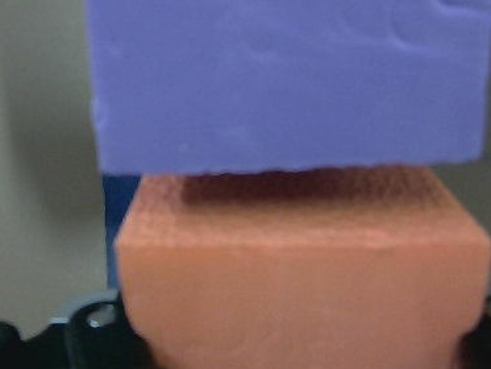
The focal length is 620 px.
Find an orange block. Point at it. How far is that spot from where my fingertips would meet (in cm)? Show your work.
Where the fingertips would meet: at (282, 255), depth ≈ 15.9 cm
Orange block: at (308, 298), depth ≈ 9.6 cm
Ahead = object depth - fingertip depth = 9.6 - 15.9 = -6.3 cm
Right of the fingertips ≈ 0.0 cm
Down from the fingertips ≈ -0.9 cm
Total distance = √(ahead² + right² + down²) = √((-6.3)² + 0.0² + (-0.9)²) = 6.4 cm
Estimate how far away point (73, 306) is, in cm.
16.5
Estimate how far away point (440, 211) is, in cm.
10.4
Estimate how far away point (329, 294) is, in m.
0.10
